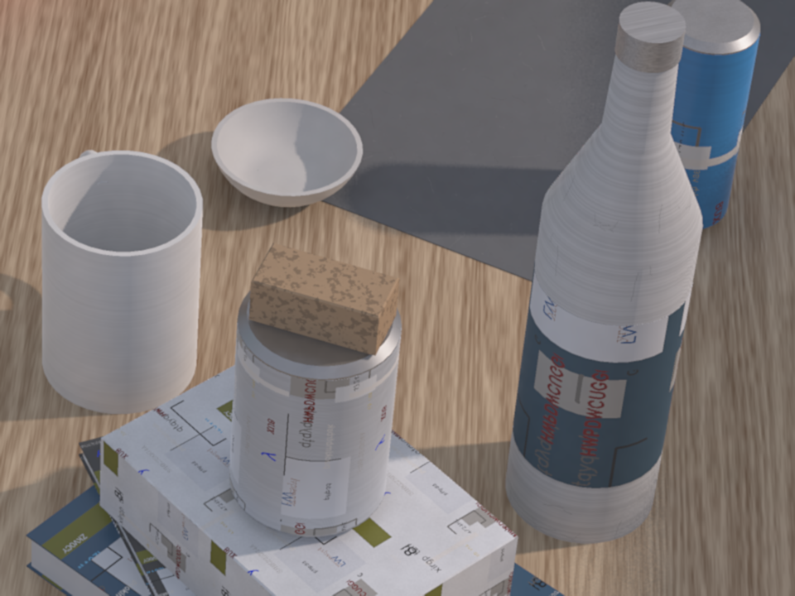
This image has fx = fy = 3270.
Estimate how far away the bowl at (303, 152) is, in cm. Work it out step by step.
Physical size: about 8.2 cm
Endpoints: (213, 152), (362, 152)
Apparent size = 362 - 213 = 149 px
Distance from the camera = focal length * physical size / apparent size = 3270 * 8.2 / 149 = 180.0 cm
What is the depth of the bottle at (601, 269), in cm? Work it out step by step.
Physical size: about 7.5 cm
Endpoints: (535, 258), (692, 286)
Apparent size = sqrt((692 - 535)^2 + (286 - 258)^2) = 159 px
Distance from the camera = focal length * physical size / apparent size = 3270 * 7.5 / 159 = 154.2 cm
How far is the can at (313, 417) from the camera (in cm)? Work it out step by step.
Physical size: about 7.3 cm
Endpoints: (233, 409), (391, 425)
Apparent size = sqrt((391 - 233)^2 + (425 - 409)^2) = 159 px
Distance from the camera = focal length * physical size / apparent size = 3270 * 7.3 / 159 = 150.1 cm
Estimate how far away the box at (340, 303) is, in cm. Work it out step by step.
Physical size: about 6.6 cm
Endpoints: (253, 278), (394, 319)
Apparent size = sqrt((394 - 253)^2 + (319 - 278)^2) = 147 px
Distance from the camera = focal length * physical size / apparent size = 3270 * 6.6 / 147 = 146.8 cm
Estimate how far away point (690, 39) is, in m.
1.730
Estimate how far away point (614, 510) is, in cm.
162.7
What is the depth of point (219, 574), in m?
1.524
